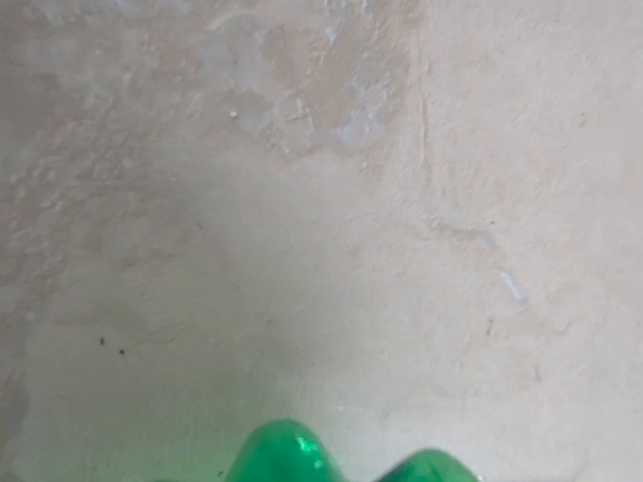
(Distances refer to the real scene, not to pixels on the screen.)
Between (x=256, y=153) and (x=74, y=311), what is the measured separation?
0.051m

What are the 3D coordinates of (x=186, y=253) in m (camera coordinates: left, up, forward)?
(0.030, -0.003, 0.123)

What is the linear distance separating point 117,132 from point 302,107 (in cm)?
4.2

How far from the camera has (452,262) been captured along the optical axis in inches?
5.56

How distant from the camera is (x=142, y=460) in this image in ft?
0.394

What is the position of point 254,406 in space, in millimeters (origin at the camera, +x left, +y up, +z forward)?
(16, -36, 127)

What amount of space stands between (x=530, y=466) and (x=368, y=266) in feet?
0.225

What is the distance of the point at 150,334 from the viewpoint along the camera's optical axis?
0.395 feet

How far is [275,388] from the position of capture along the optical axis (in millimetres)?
129

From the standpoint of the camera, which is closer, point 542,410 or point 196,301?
point 196,301

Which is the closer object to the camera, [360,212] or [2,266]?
[2,266]

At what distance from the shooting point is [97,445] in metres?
0.118

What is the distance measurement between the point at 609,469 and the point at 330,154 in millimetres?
113

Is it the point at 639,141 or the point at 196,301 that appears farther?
the point at 639,141

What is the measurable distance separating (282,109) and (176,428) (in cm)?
7.2

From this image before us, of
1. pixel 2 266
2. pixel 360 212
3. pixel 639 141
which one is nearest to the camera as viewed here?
pixel 2 266

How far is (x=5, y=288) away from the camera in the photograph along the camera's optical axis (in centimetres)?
11.2

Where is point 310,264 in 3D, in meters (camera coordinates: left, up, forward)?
(0.003, -0.005, 0.131)

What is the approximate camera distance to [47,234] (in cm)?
11.5

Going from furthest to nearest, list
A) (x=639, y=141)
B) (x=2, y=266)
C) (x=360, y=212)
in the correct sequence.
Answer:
1. (x=639, y=141)
2. (x=360, y=212)
3. (x=2, y=266)

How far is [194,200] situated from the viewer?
0.404 feet

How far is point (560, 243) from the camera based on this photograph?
0.150 m
